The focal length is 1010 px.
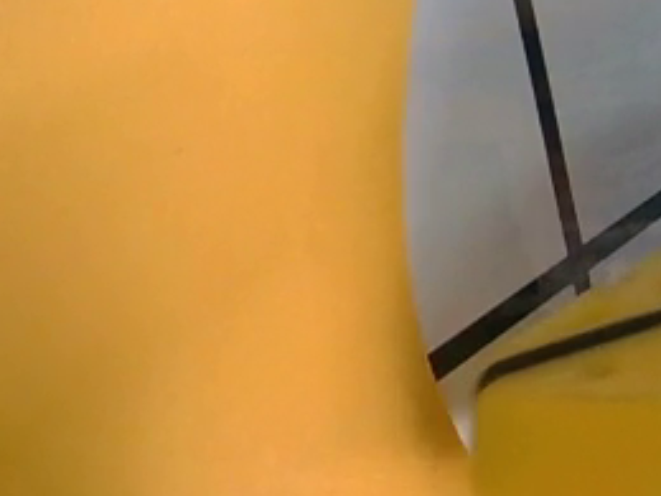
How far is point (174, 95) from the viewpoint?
0.10 metres

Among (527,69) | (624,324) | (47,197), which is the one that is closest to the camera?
(47,197)

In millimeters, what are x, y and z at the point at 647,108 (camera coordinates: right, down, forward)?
(47, -21, 165)

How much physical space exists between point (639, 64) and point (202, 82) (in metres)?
0.09

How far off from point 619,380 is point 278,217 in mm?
38

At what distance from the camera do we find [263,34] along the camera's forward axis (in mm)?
105

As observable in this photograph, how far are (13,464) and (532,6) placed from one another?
94 millimetres

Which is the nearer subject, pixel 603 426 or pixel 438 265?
pixel 603 426

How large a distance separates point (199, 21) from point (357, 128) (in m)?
0.03

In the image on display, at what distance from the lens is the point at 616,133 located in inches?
6.26

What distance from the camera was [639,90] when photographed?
16.3 cm

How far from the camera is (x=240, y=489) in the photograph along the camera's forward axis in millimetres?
106

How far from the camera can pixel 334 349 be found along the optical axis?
0.12m

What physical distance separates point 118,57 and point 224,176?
0.053 ft

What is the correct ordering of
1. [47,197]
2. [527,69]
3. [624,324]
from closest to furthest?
[47,197], [624,324], [527,69]

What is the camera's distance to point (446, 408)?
13.1cm

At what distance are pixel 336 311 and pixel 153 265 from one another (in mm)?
26

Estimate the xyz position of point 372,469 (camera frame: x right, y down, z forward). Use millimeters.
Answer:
(5, 26, 121)

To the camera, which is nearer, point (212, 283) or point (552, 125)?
point (212, 283)

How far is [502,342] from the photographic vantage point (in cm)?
14.0

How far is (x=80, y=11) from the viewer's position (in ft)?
0.30

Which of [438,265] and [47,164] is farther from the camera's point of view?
[438,265]

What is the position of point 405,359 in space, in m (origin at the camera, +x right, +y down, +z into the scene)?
(0.009, 0.014, 0.125)
